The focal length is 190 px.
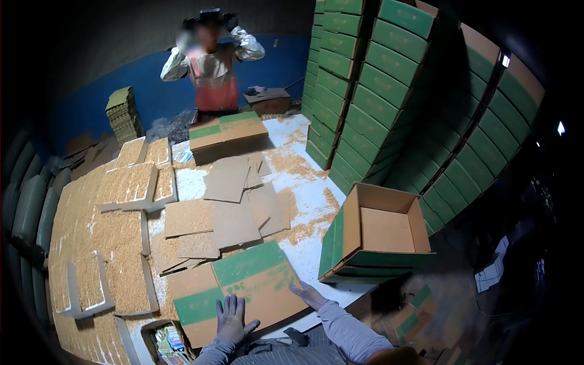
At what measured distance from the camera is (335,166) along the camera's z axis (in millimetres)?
894

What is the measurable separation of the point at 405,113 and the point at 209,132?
3.094 ft

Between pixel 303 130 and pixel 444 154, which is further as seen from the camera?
pixel 303 130

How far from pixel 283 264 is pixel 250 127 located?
0.74m

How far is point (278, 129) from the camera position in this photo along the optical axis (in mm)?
1226

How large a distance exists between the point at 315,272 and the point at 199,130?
0.94 metres

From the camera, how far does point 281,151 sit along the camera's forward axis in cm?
108.5

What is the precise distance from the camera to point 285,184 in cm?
92.1

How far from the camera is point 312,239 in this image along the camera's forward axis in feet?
2.44

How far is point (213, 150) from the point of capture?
0.92m

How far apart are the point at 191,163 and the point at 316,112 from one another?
0.74 meters

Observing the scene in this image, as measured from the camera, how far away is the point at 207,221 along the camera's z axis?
71.9 cm

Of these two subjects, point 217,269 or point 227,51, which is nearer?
point 217,269

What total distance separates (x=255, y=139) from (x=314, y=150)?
1.095 ft

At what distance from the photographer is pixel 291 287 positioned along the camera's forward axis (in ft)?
1.71

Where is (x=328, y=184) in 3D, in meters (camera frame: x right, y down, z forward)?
(0.231, 0.025, 0.959)

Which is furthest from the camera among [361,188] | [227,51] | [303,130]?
[303,130]

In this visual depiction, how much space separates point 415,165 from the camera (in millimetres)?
692

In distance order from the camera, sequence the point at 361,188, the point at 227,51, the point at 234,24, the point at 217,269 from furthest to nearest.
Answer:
the point at 227,51
the point at 234,24
the point at 217,269
the point at 361,188

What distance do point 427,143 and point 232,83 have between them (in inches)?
43.26

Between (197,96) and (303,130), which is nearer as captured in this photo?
(197,96)

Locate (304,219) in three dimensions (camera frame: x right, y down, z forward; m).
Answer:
(0.092, 0.176, 0.806)

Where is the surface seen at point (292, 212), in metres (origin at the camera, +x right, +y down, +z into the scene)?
(0.038, 0.144, 0.814)
